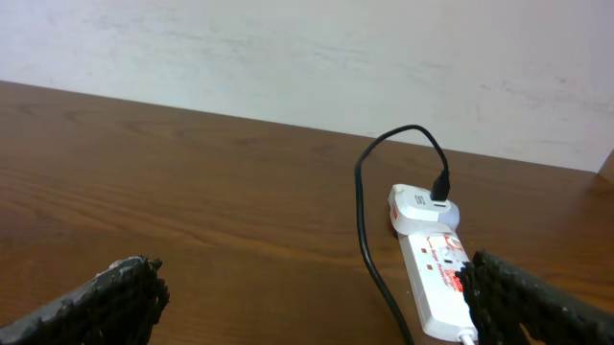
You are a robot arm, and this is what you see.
Q: Would you say the narrow white power strip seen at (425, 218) is less than 20 in from the gripper's fingertips?
A: Yes
